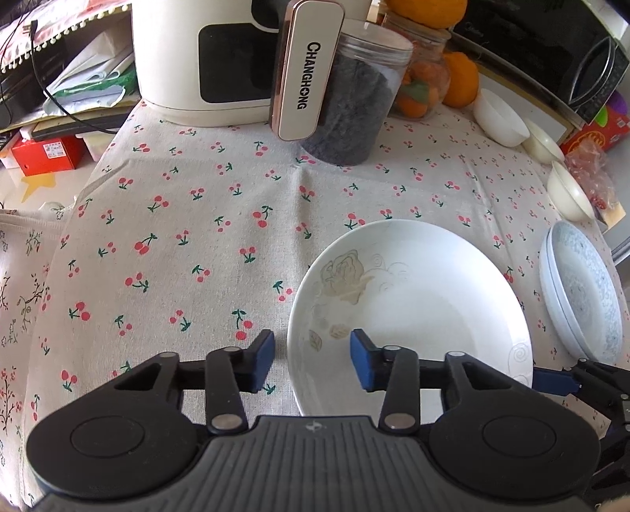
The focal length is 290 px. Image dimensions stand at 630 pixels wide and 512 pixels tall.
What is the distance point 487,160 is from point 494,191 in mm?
72

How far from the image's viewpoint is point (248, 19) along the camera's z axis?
15.5 cm

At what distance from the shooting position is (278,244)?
201mm

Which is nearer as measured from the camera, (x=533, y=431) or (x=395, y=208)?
(x=533, y=431)

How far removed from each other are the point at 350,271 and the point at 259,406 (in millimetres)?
101

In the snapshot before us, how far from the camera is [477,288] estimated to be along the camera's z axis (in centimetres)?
19.9

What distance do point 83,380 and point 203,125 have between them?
24.0 centimetres

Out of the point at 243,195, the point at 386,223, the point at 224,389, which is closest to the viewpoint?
the point at 224,389

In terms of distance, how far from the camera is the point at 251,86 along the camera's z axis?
215 mm

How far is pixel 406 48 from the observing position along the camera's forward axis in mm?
163

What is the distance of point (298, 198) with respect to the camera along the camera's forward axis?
0.221 m

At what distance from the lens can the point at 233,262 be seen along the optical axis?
0.189 meters

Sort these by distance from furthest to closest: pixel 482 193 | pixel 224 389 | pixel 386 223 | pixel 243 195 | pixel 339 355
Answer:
pixel 482 193
pixel 243 195
pixel 386 223
pixel 339 355
pixel 224 389

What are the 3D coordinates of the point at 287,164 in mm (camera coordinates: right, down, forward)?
(-22, -89, 241)

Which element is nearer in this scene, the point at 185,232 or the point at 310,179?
the point at 185,232

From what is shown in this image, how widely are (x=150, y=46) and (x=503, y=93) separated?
2.064 feet

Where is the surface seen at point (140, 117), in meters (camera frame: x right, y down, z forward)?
(-0.183, -0.161, 0.243)

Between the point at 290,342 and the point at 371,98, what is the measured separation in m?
0.187

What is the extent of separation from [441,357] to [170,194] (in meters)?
0.233

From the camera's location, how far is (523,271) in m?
0.246

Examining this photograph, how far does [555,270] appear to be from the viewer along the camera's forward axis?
20.2cm

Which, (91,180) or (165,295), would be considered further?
(91,180)

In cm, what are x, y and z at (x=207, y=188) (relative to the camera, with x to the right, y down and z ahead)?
(-8.2, -6.2, 21.4)
